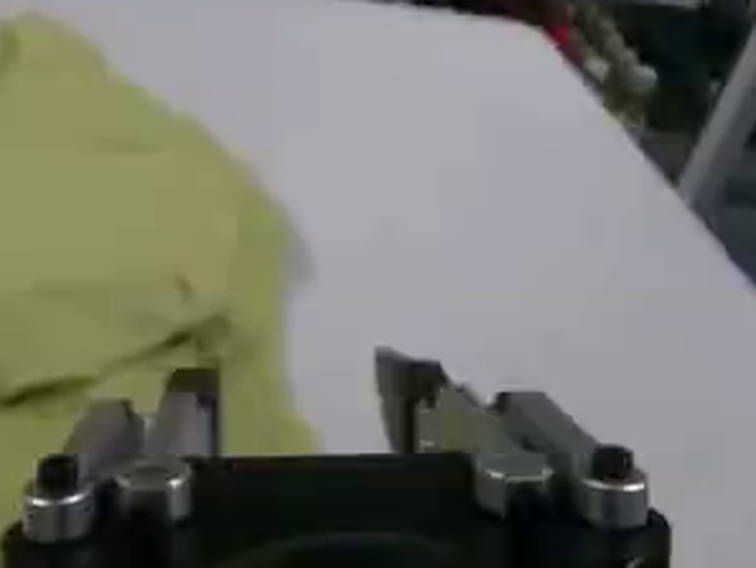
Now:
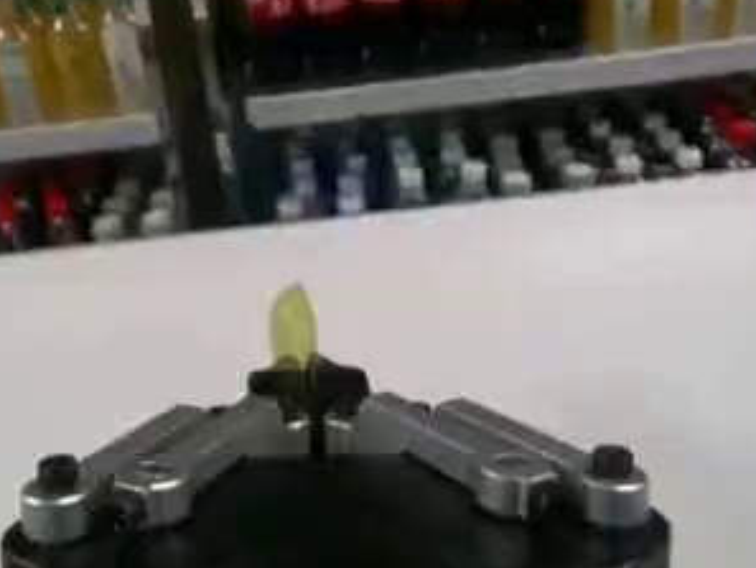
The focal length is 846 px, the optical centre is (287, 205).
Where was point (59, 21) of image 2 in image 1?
out of view
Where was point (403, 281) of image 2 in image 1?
[198, 23]
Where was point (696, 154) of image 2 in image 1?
hidden
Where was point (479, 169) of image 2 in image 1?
hidden
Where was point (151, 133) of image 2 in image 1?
out of view
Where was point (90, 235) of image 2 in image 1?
out of view
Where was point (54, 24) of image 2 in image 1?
out of view
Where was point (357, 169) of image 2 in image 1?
out of view
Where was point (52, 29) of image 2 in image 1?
out of view
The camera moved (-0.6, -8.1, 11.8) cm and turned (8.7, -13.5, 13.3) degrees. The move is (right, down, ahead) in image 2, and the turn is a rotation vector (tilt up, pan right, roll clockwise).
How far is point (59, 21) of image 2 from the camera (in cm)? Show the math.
Match in image 1: out of view, so can't triangulate
Depth ≈ 107.2 cm
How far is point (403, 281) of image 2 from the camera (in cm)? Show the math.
Match in image 1: (198, 23)
Lens distortion: small
Corrected for the turn = (198, 23) rotated by (-8.7, 13.5, -13.3) degrees = (373, 156)
Disparity in y = 156 - 281 = -125 px
Pixels from centre = 156 - 205 = -49 px
Depth = (focal length · move down - pixels from centre · move ahead) / disparity = (846 · (-8.1) - (-49) · 11.8) / (-125) = (-6852.6 - (-578.2)) / (-125) = -6274.4 / (-125) = 50.2 cm
